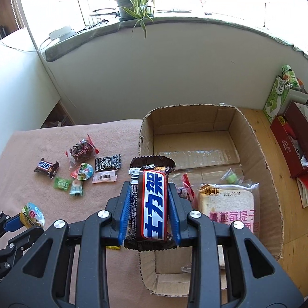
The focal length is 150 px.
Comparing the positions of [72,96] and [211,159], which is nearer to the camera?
[211,159]

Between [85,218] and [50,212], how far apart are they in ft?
0.284

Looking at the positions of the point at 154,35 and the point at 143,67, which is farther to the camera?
the point at 143,67

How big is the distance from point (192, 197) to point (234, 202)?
0.060 meters

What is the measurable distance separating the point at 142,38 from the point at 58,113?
673mm

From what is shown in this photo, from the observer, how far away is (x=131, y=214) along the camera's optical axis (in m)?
0.098

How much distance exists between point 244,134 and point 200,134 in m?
0.089

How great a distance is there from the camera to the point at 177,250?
0.543 ft

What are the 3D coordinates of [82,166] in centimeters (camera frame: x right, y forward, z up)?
(-13.4, 25.4, -2.4)

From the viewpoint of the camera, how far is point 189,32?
39.7 cm

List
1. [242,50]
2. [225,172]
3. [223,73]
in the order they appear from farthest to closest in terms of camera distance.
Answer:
[223,73]
[242,50]
[225,172]

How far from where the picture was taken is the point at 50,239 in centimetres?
5.0

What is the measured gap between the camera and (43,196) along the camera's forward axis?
0.236 m

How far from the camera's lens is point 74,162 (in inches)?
10.00

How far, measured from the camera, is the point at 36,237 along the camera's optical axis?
10.5 cm

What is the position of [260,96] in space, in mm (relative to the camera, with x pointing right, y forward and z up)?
(569, 578, 297)

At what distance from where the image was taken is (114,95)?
0.676 meters
